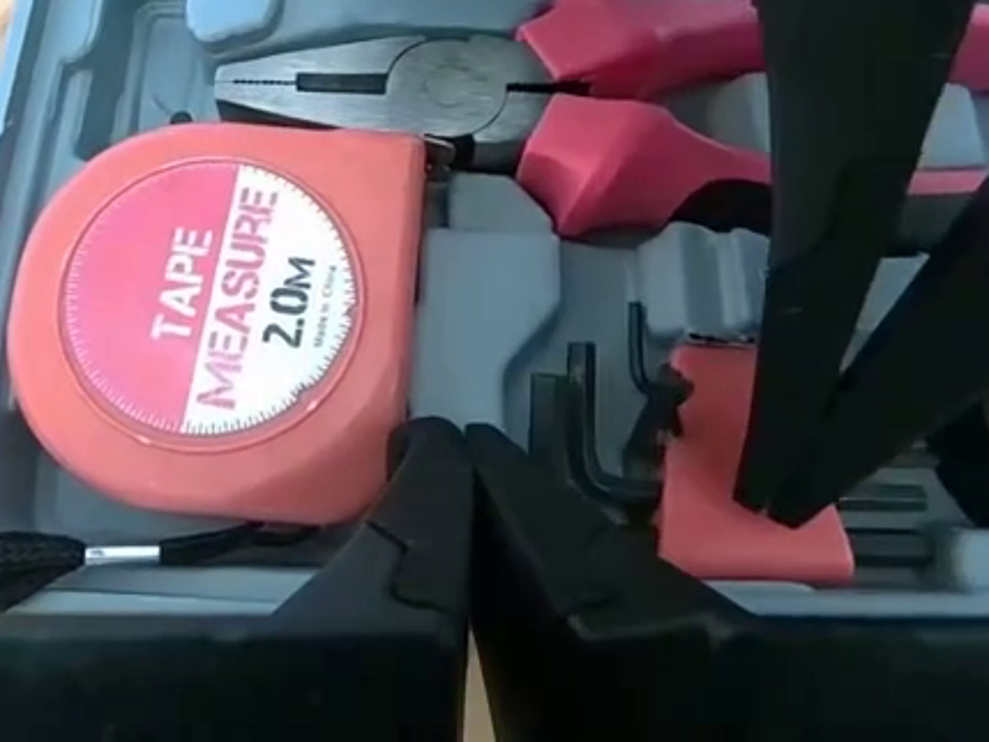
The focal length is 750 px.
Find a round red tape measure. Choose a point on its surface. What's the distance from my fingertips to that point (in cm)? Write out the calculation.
Where the fingertips would meet: at (472, 464), depth ~ 11.0 cm
Round red tape measure: at (215, 321), depth ~ 11.3 cm
Forward = object depth - fingertip depth = 11.3 - 11.0 = 0.3 cm
Right of the fingertips ~ -3.9 cm
Down from the fingertips ~ -2.1 cm
Distance = sqrt(forward**2 + right**2 + down**2) = sqrt(0.3**2 + (-3.9)**2 + (-2.1)**2) = 4.4 cm
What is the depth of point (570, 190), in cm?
12.6
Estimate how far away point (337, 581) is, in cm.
6.2
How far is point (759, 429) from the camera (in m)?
0.103
